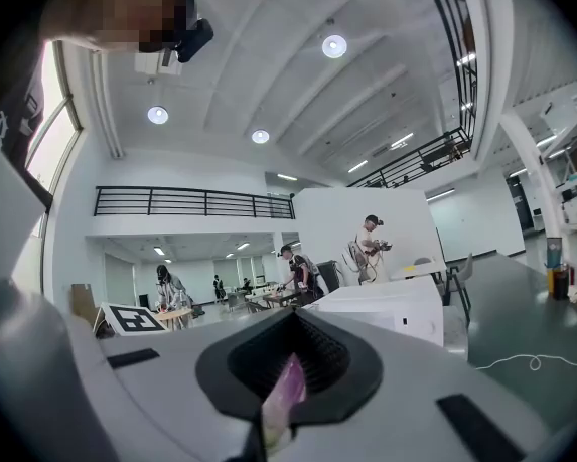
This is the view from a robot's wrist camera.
Which one is closer up, point [330, 118] or point [237, 260]? Format: JSON
=> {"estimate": "point [330, 118]"}
how far away is point [339, 159] from the camera in this shot
Measure in m. Format: JSON
=> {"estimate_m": 6.50}
Point [220, 123] and point [436, 212]: which one is nearer to the camera? Format: JSON
=> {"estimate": "point [436, 212]"}
